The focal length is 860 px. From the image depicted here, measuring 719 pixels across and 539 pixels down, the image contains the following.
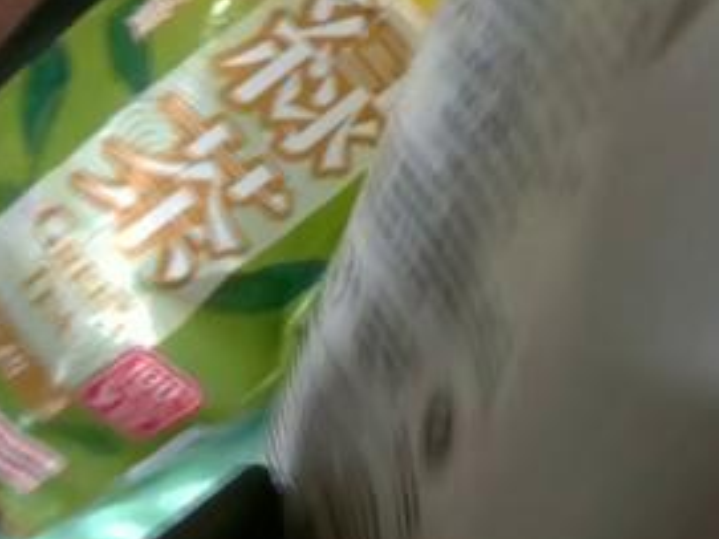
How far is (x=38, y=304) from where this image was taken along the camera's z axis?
12.8 cm

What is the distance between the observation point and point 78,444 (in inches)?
5.48

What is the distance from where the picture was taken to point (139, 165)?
0.380 feet

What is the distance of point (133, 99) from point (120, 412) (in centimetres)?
4.6

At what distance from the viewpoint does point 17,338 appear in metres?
0.13

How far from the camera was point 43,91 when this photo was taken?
119 millimetres

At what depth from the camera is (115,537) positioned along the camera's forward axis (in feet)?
0.54

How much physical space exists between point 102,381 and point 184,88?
0.04 metres

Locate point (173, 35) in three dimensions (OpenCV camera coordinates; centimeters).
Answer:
(-2.2, -2.8, 10.8)

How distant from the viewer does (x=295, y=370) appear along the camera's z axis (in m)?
0.11

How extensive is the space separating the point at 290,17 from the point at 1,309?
59mm

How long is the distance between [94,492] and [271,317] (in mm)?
45

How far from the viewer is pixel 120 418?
0.439 ft

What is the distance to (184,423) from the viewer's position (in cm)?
13.3

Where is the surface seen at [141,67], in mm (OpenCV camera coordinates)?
(-26, -25, 111)

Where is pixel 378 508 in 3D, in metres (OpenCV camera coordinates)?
(0.002, 0.024, 0.088)
